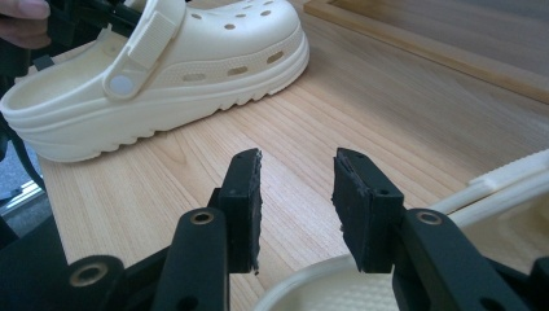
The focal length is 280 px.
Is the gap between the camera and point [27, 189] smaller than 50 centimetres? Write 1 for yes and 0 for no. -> 0
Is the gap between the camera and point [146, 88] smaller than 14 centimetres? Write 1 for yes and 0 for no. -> 0
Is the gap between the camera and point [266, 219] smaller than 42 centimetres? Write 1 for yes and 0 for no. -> 1
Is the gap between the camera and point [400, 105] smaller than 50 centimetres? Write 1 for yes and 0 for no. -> 1
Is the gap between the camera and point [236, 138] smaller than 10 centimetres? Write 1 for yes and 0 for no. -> 0
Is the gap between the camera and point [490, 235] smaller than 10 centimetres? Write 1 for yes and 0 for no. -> 0
